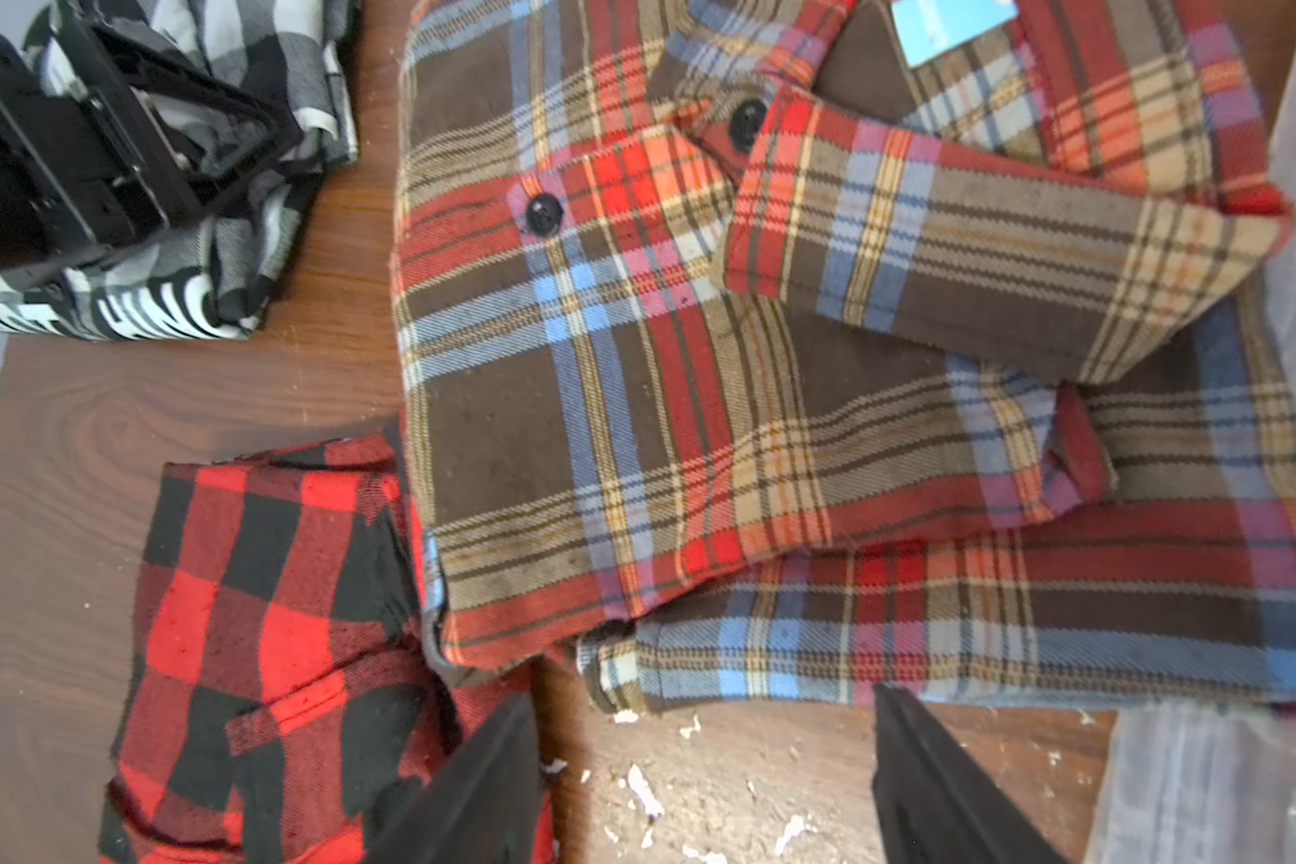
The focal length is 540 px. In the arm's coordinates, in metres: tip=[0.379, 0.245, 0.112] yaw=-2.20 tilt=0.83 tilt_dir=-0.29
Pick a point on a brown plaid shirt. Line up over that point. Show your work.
Brown plaid shirt: at (644, 350)
Going straight down, the gripper lands at: (764, 672)
Error right in the picture ≈ -0.035 m
Error up in the picture ≈ 0.097 m
Picture right, in the arm's axes = (cos(yaw), sin(yaw)) = (cos(-2.20), sin(-2.20)) = (-0.589, -0.808)
Picture up, in the arm's axes = (-sin(yaw), cos(yaw)) = (0.808, -0.589)
Move = error right × picture right + error up × picture up = -0.035 × (-0.589, -0.808) + 0.097 × (0.808, -0.589) = (0.099, -0.029) m
New position = tip + move = (0.379, 0.245) + (0.099, -0.029) = (0.478, 0.216) m
Length of the move = √(0.099² + (-0.029)²) = 0.103 m
Lined up to begin with (within 0.02 m)? 0.103 ≥ 0.02, so no
